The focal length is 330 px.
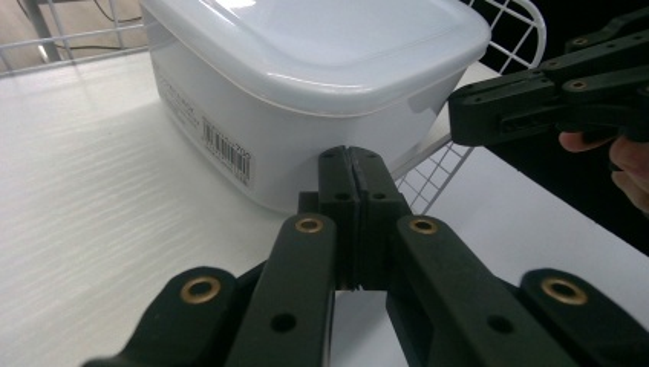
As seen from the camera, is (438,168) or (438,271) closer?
(438,271)

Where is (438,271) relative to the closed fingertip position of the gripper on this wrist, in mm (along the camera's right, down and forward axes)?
(11, 14, -52)

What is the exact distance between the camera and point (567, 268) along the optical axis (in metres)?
0.42

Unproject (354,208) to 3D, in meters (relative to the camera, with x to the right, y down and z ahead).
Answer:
(0.007, 0.006, 0.084)

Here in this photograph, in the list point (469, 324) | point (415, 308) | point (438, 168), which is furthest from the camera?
point (438, 168)

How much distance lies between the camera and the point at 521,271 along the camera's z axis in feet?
1.31

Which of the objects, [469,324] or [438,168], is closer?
[469,324]

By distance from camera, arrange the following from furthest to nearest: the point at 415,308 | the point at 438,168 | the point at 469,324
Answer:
the point at 438,168, the point at 415,308, the point at 469,324

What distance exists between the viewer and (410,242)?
6.8 cm

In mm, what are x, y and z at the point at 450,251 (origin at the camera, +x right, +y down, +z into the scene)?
(25, 14, 66)

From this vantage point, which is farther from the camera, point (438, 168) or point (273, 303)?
point (438, 168)

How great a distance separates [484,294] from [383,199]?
0.111ft

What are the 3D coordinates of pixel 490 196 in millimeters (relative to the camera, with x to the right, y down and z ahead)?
(238, 18, 475)

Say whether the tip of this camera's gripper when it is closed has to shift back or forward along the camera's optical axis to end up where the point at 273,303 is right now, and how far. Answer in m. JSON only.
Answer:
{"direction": "back", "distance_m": 0.059}

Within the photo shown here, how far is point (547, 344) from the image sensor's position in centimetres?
4.5

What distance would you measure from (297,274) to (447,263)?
28 millimetres

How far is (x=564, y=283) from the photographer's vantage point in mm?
61

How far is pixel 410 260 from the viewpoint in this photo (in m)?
0.07

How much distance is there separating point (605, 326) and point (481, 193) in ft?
1.51

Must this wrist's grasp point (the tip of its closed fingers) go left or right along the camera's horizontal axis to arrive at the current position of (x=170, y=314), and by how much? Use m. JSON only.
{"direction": "left", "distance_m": 0.034}

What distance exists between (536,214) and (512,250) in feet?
0.31

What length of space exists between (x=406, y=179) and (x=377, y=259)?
15.21 inches

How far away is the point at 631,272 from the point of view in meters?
0.43

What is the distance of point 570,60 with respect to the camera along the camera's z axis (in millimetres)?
168

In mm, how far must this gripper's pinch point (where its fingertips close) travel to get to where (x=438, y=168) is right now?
410

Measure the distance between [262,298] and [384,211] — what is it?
0.04 meters

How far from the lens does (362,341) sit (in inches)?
12.09
